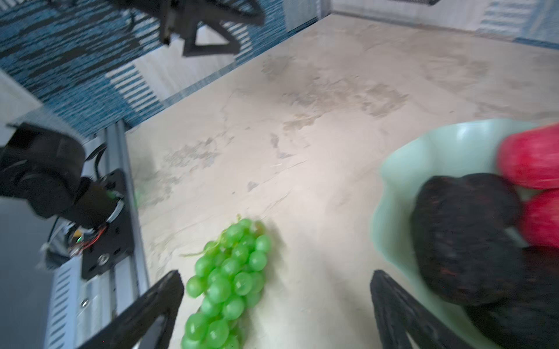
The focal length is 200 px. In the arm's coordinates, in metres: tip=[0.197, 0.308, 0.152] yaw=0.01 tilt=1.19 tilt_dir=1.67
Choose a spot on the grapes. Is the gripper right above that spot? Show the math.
Grapes: pixel (229, 278)
Going straight down, the gripper lands at: (304, 319)
Offset right in the image ≈ -0.062 m
Offset up in the image ≈ 0.028 m
Image right, in the arm's axes = (cos(yaw), sin(yaw)) = (cos(0.01), sin(0.01)) = (1.000, 0.010)
Image up, in the arm's axes = (-sin(yaw), cos(yaw)) = (-0.010, 1.000)
Move = offset right × image right + offset up × image up = -0.062 × (1.000, 0.010) + 0.028 × (-0.010, 1.000) = (-0.062, 0.027) m
Target = tip + move = (0.197, 0.308) + (-0.062, 0.027) = (0.135, 0.335) m
Length of the move = √((-0.062)² + 0.027²) = 0.068 m
Lined up (within 0.02 m)? 0.068 ≥ 0.02, so no
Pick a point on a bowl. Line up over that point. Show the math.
Bowl: pixel (438, 145)
Going straight down, the gripper lands at: (304, 319)
Offset right in the image ≈ 0.165 m
Offset up in the image ≈ 0.132 m
Image right, in the arm's axes = (cos(yaw), sin(yaw)) = (cos(0.01), sin(0.01)) = (1.000, 0.010)
Image up, in the arm's axes = (-sin(yaw), cos(yaw)) = (-0.010, 1.000)
Move = offset right × image right + offset up × image up = 0.165 × (1.000, 0.010) + 0.132 × (-0.010, 1.000) = (0.164, 0.134) m
Target = tip + move = (0.197, 0.308) + (0.164, 0.134) = (0.361, 0.442) m
Length of the move = √(0.164² + 0.134²) = 0.212 m
Lined up to begin with (within 0.02 m)? 0.212 ≥ 0.02, so no
